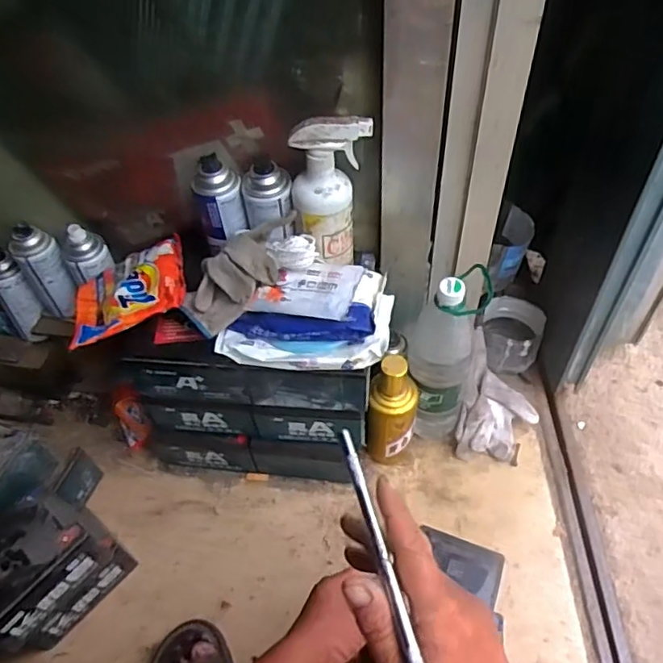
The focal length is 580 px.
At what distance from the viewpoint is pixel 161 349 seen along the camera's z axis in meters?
0.69

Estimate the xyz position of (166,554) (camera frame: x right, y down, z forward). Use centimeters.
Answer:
(-23.7, 32.1, 82.9)

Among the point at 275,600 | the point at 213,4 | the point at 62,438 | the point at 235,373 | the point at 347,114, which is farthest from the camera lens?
the point at 62,438

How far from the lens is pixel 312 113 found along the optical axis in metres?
0.64

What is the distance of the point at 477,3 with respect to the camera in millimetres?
556

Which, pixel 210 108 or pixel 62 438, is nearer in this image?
pixel 210 108

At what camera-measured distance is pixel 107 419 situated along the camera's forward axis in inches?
37.47

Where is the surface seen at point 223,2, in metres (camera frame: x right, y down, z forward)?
(-0.107, -0.326, 0.571)

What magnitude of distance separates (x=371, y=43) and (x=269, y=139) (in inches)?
6.43

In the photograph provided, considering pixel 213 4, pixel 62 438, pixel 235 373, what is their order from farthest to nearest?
pixel 62 438 > pixel 235 373 > pixel 213 4

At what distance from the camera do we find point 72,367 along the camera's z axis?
0.96 metres

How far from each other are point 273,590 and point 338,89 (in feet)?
2.11

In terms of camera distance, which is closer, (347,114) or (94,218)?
(347,114)

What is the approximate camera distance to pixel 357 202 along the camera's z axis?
725 mm

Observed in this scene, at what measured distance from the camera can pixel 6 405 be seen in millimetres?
954

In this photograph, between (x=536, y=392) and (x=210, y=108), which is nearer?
(x=210, y=108)

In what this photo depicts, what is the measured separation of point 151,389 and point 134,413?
179mm

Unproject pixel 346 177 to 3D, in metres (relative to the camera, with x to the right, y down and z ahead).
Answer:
(0.017, -0.176, 0.658)

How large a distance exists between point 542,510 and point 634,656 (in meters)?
0.20

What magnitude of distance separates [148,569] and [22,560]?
0.683ft

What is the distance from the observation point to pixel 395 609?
330 millimetres

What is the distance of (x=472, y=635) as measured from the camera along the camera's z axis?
324 millimetres

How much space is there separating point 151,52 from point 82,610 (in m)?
0.69
